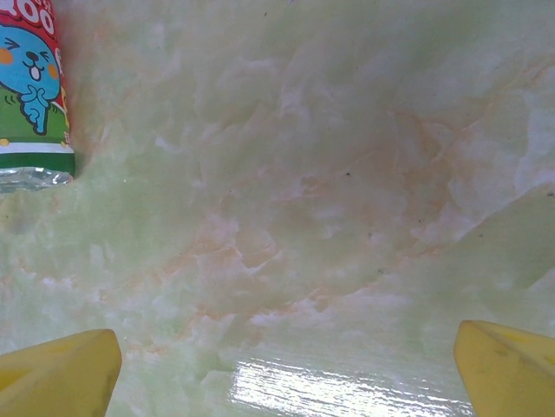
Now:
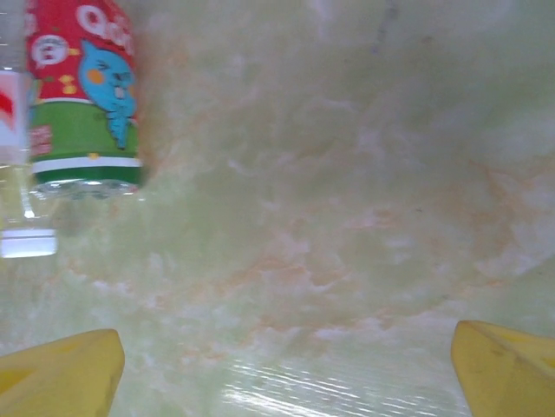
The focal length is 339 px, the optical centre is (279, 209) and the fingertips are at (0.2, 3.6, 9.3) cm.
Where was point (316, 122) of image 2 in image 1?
[238, 86]
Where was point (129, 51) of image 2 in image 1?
[48, 29]
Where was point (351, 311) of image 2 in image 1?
[285, 293]
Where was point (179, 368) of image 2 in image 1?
[124, 365]
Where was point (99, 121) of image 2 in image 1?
[12, 104]
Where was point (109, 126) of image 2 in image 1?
[25, 110]
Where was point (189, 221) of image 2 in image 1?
[124, 207]
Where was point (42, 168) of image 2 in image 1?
out of view
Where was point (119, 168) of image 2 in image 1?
[40, 155]
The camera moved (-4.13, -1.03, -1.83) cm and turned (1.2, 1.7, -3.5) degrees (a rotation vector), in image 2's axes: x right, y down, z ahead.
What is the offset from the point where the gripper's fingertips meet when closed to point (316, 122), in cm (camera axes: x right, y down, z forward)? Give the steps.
In image 1: (238, 86)
Lens distortion: small
With the camera's turn undone = (238, 86) rotated by (-1.2, -1.7, 3.5) degrees = (235, 91)
Shift in x = 235 − 316 = -81 px
Pixels from centre = 235 − 279 = -44 px
Depth = (focal length × move right − pixels from centre × move ahead) / shift = (339 × (-4.13) − (-44) × (-1.83)) / (-81) = (-1400.07 − 80.52) / (-81) = -1480.59 / (-81) = 18.3 cm
Right of the camera = (x − centre x) × depth / focal length = (316 − 279) × 18.3 / 339 = 2.0 cm
Down from the camera = (y − centre y) × depth / focal length = (122 − 209) × 18.3 / 339 = -4.7 cm
From the fingertips = (right, down, depth) − fingertips = (2.0, -4.7, 18.3) − (0.2, 3.6, 9.3) = (1.8, -8.3, 9.0) cm
Would the fingertips close on that exact spot? no
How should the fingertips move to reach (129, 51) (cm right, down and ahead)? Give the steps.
In image 1: (48, 29)
Lens distortion: small
With the camera's turn undone = (48, 29) rotated by (-1.2, -1.7, 3.5) degrees = (47, 20)
Shift in x = 47 − 129 = -82 px
Pixels from centre = 47 − 279 = -232 px
Depth = (focal length × move right − pixels from centre × move ahead) / shift = (339 × (-4.13) − (-232) × (-1.83)) / (-82) = (-1400.07 − 424.56) / (-82) = -1824.63 / (-82) = 22.3 cm
Right of the camera ≈ -10.0 cm
Down from the camera ≈ -10.4 cm
From the fingertips = (right, down, depth) − fingertips = (-10.0, -10.4, 22.3) − (0.2, 3.6, 9.3) = (-10.2, -14.0, 13.0) cm
Would the fingertips close on that exact spot? no
